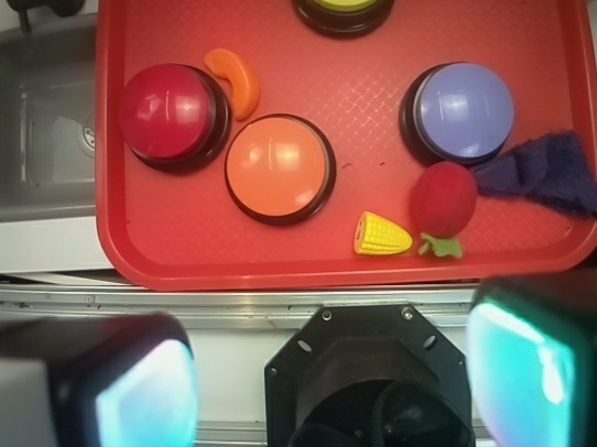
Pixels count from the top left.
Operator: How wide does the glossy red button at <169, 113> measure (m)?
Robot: Roughly 0.078 m.
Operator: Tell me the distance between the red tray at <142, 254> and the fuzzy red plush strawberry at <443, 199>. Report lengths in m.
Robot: Roughly 0.238 m.
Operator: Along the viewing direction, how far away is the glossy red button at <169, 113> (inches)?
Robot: Roughly 10.2 in.
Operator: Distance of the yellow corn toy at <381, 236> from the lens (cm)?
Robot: Roughly 26.7 cm.
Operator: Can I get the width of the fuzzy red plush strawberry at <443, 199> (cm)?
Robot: Roughly 4.3 cm.
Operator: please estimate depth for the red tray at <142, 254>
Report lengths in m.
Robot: Roughly 0.289 m.
